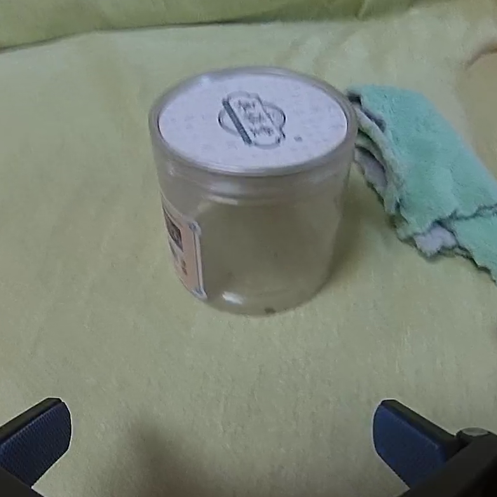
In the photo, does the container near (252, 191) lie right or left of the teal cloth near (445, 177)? left
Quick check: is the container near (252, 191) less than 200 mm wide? Yep
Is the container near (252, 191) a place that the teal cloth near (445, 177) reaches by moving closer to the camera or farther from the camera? closer
